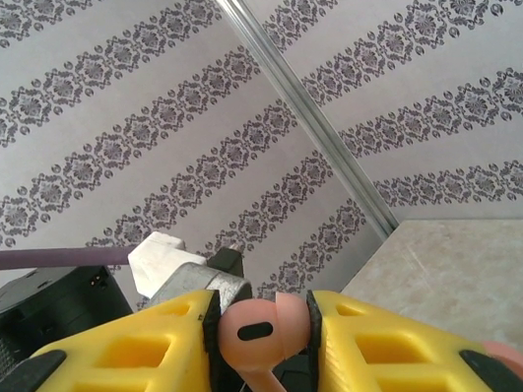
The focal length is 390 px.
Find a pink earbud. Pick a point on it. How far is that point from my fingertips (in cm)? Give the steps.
Where the fingertips would meet: at (265, 310), depth ≈ 9.3 cm
Pink earbud: at (264, 332), depth ≈ 8.2 cm
Forward = object depth - fingertip depth = 8.2 - 9.3 = -1.1 cm
Right of the fingertips ≈ 0.0 cm
Down from the fingertips ≈ 0.1 cm
Total distance = √(forward² + right² + down²) = √((-1.1)² + 0.0² + 0.1²) = 1.1 cm
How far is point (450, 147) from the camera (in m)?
0.623
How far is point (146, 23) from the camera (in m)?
0.728
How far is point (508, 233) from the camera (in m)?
0.589
